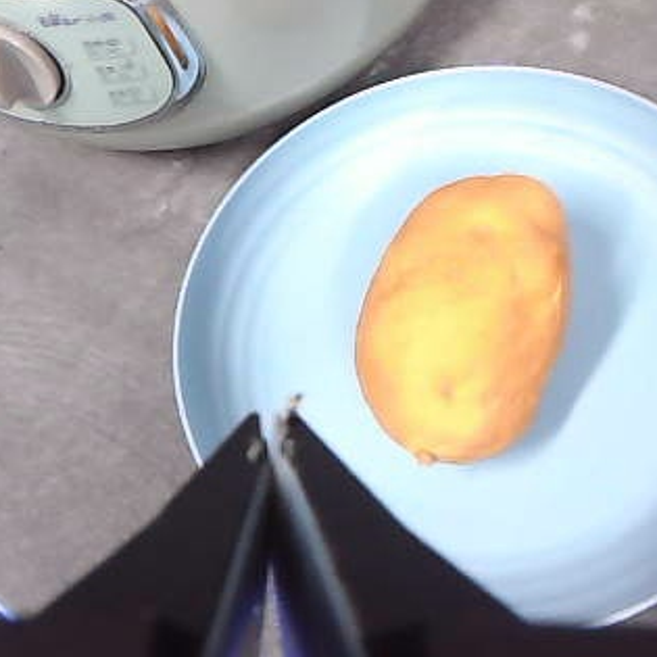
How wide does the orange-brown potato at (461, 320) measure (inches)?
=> 2.4 in
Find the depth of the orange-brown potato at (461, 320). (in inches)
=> 10.6 in
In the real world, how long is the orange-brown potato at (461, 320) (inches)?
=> 3.4 in
